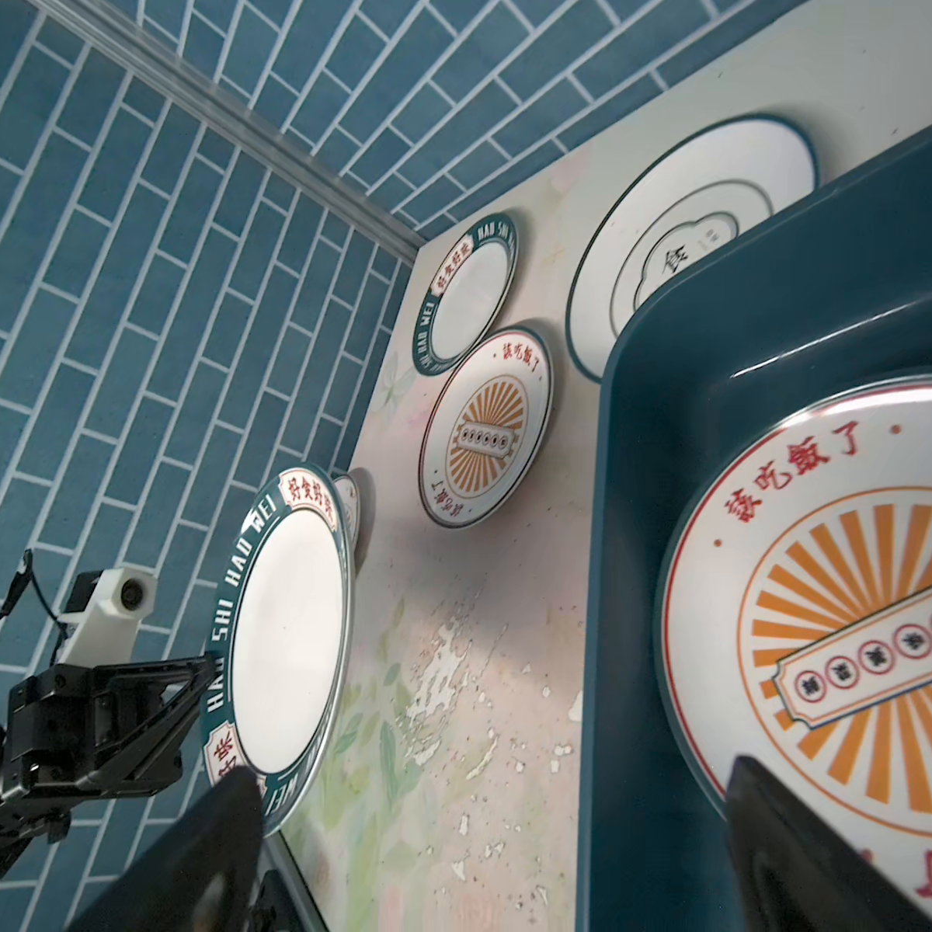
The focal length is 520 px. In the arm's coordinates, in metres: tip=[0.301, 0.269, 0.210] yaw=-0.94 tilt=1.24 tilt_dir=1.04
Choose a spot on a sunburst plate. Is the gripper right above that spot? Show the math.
Sunburst plate: at (921, 645)
Going straight down, the gripper lands at: (833, 818)
Error right in the image ~ 0.046 m
Error up in the image ~ 0.046 m
Image right, in the arm's axes = (cos(yaw), sin(yaw)) = (cos(-0.94), sin(-0.94)) = (0.590, -0.808)
Image up, in the arm's axes = (-sin(yaw), cos(yaw)) = (0.808, 0.590)
Move = error right * image right + error up * image up = 0.046 * (0.590, -0.808) + 0.046 * (0.808, 0.590) = (0.064, -0.010) m
Goal = tip + move = (0.301, 0.269) + (0.064, -0.010) = (0.365, 0.259) m
Distance to move = sqrt(0.064**2 + (-0.010)**2) = 0.065 m
Lined up (within 0.02 m)? 0.065 >= 0.02, so no
